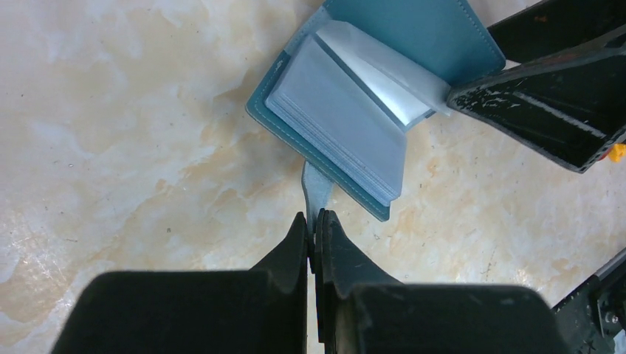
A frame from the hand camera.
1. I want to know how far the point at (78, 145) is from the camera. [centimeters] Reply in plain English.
The estimated depth of the point at (78, 145) from the camera is 15.8 centimeters.
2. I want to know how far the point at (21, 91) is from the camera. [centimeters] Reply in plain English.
The estimated depth of the point at (21, 91) from the camera is 14.7 centimeters.
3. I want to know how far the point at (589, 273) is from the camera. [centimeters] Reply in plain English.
The estimated depth of the point at (589, 273) from the camera is 36.5 centimeters.
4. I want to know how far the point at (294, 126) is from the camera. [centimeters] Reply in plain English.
The estimated depth of the point at (294, 126) from the camera is 15.7 centimeters.
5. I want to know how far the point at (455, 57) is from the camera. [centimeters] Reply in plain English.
The estimated depth of the point at (455, 57) from the camera is 18.8 centimeters.
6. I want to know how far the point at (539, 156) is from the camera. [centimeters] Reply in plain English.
The estimated depth of the point at (539, 156) from the camera is 30.7 centimeters.
